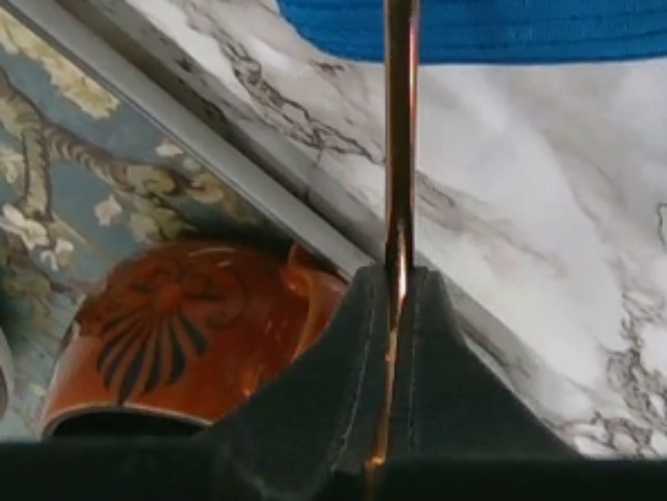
pixel <573, 346> or pixel <161, 32> farther away ... pixel <573, 346>
depth of pixel <98, 170> (centimeters) ... 24.2
camera range to pixel <535, 190> (centimeters) ... 20.8
